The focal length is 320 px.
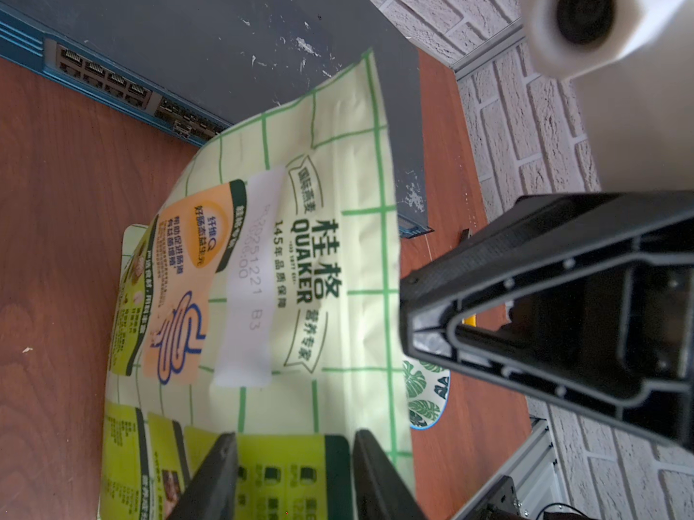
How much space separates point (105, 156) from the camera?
22.0cm

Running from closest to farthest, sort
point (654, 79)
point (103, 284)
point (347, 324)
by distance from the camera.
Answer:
point (347, 324) < point (654, 79) < point (103, 284)

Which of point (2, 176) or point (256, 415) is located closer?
point (256, 415)

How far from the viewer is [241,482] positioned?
95 millimetres

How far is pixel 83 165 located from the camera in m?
0.209

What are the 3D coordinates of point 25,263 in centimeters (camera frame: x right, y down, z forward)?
(-20.3, 0.2, 17.7)

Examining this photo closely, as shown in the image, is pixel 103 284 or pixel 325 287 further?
pixel 103 284

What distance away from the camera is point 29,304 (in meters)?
0.175

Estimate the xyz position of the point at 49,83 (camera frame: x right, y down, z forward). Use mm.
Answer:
(-212, -118, 202)

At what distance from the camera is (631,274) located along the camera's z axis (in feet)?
0.361

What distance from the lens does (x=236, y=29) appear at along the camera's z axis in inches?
10.99

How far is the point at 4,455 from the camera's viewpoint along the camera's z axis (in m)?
0.157

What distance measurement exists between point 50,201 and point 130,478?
0.571 ft

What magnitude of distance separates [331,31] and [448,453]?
1.710ft

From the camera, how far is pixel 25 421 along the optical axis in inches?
6.53

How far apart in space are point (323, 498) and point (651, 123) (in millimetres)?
149

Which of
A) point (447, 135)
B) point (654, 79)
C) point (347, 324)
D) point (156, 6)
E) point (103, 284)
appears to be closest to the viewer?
point (347, 324)

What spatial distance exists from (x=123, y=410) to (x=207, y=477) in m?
0.112

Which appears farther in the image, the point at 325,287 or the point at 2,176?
the point at 2,176

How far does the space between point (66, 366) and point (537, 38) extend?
28.3cm

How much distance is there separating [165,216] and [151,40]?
168mm

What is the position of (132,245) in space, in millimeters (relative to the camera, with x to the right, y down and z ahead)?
(-161, -10, 223)

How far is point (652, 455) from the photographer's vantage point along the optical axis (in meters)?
0.600
